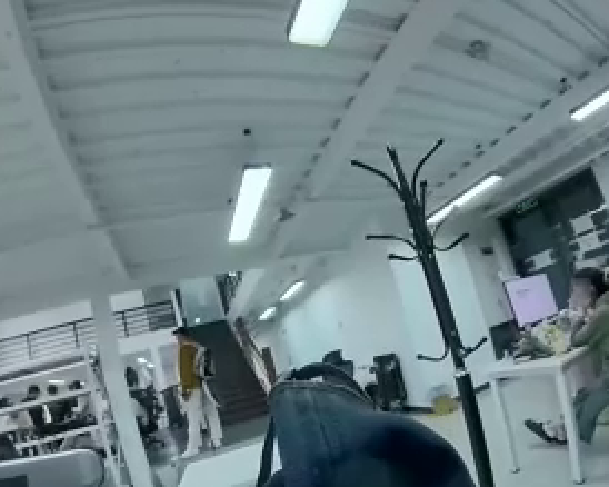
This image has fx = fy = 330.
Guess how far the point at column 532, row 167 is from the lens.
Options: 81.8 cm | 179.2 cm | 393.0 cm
393.0 cm
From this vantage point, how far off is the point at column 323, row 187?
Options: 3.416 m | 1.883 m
3.416 m
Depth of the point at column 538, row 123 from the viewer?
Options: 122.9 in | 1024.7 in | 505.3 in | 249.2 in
122.9 in
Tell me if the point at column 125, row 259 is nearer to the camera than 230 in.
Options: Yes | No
Yes
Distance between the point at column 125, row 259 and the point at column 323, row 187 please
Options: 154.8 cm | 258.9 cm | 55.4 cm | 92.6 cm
258.9 cm
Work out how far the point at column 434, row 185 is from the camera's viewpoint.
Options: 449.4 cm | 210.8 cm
449.4 cm
